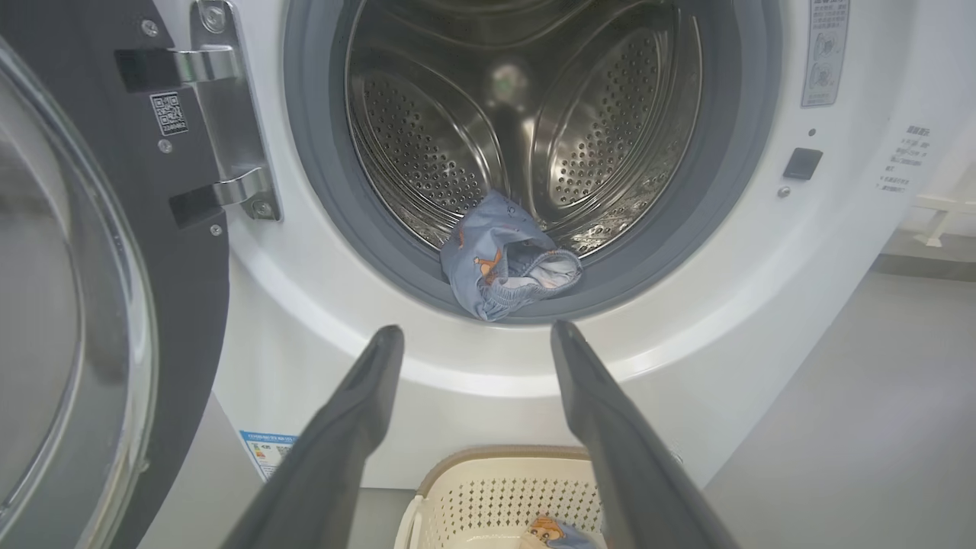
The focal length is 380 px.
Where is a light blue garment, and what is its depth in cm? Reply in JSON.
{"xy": [506, 268], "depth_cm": 34.5}
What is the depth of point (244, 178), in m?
0.26
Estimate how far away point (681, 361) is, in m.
0.36
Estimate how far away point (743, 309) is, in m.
0.33
